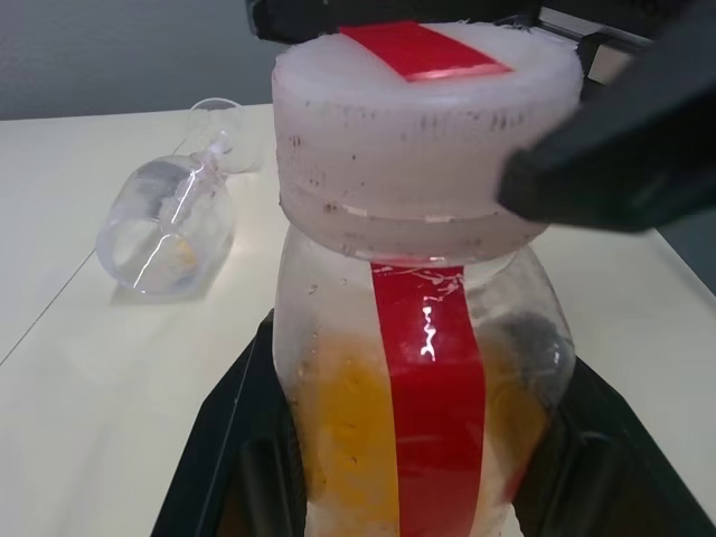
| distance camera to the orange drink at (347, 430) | 0.060m. |
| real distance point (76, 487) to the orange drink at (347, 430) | 0.188m. |
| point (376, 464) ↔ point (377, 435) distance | 0.005m. |
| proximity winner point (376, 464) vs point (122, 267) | Point (376, 464). |
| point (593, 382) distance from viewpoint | 0.066m. |
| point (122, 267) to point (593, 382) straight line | 0.296m. |
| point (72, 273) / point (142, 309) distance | 0.076m. |
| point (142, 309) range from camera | 0.270m. |
